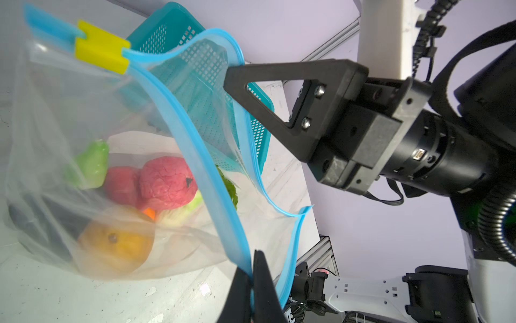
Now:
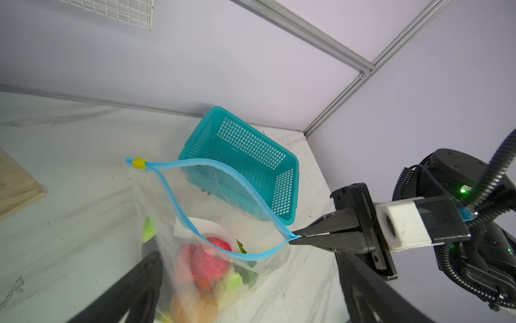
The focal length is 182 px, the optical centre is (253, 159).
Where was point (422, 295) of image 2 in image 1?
[353, 243]
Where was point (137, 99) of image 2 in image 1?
out of view
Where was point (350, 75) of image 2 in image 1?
[349, 15]
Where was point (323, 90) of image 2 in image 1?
[316, 26]
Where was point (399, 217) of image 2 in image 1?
moved
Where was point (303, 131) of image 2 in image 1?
hidden
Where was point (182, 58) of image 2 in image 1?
out of view
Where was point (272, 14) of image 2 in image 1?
out of view
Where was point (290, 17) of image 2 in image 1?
out of view
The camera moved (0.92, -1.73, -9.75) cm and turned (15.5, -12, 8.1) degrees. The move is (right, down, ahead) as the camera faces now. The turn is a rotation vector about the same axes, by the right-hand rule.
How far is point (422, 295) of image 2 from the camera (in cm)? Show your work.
Same point in image 1: (353, 243)
Lens distortion: small, but non-square pixels can throw off triangulation
Depth: about 63.2 cm
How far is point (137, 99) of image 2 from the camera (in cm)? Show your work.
Same point in image 1: out of view, so can't triangulate
Depth: about 57.5 cm
